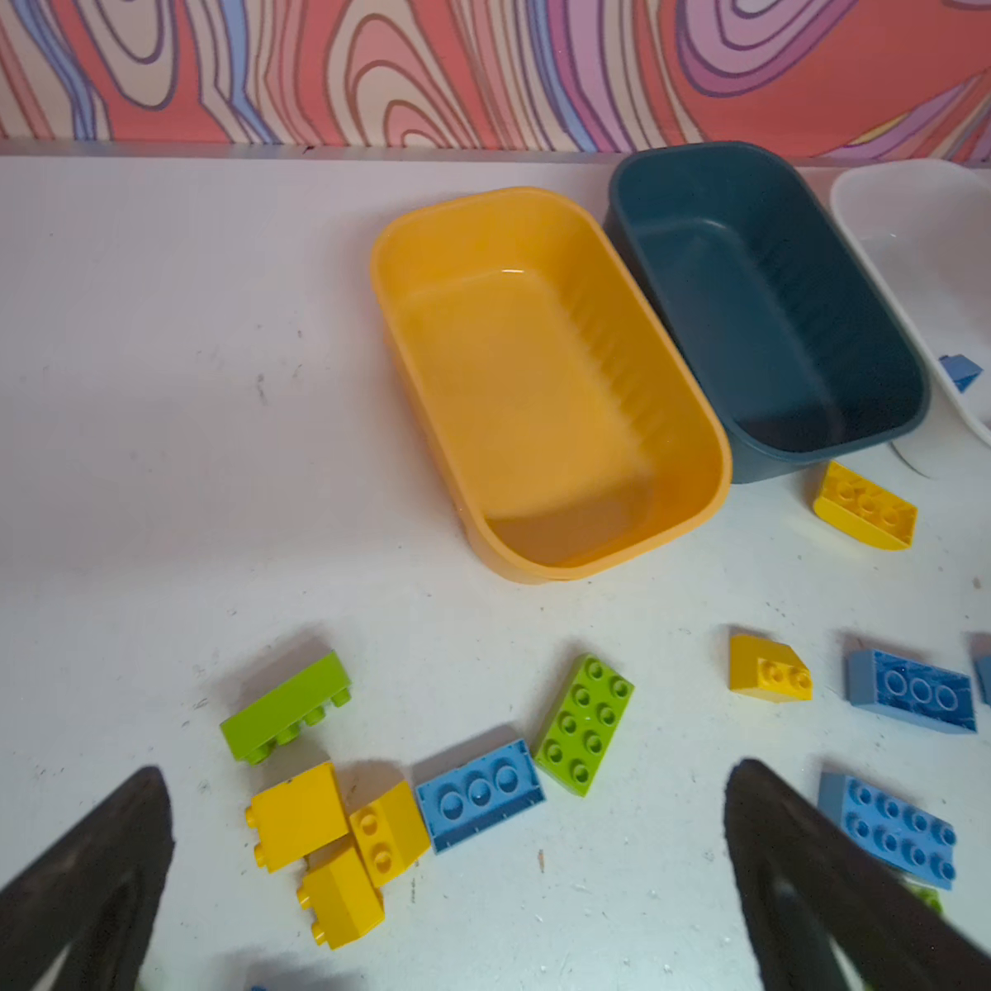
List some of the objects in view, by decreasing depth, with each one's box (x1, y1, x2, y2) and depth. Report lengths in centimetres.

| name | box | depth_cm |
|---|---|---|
| dark teal plastic bin | [606, 143, 930, 483] | 43.5 |
| yellow plastic bin | [372, 188, 732, 582] | 38.8 |
| yellow toy brick | [813, 462, 918, 551] | 37.5 |
| blue toy brick | [846, 649, 976, 733] | 33.4 |
| yellow toy brick | [730, 634, 813, 703] | 32.1 |
| blue toy brick | [818, 771, 956, 889] | 30.5 |
| green toy brick | [533, 654, 634, 797] | 30.1 |
| blue toy brick | [416, 739, 545, 854] | 29.4 |
| green toy brick | [220, 652, 351, 765] | 27.8 |
| yellow toy brick | [349, 781, 431, 888] | 26.9 |
| yellow toy brick | [245, 762, 349, 873] | 26.4 |
| yellow toy brick | [297, 846, 385, 951] | 25.4 |

